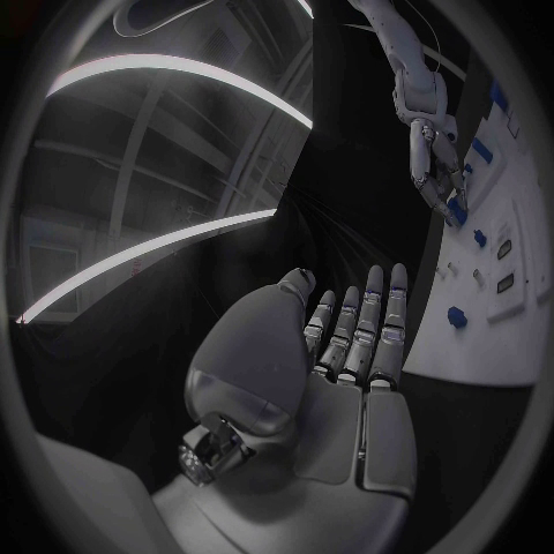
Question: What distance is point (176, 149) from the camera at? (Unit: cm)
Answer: 143.2 cm.

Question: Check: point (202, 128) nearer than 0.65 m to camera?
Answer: No.

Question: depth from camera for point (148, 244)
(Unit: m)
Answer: About 1.048 m.

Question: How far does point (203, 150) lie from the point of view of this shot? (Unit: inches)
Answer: The depth is 68.4 in.

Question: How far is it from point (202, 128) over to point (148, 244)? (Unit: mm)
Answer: My estimate is 1389 mm.

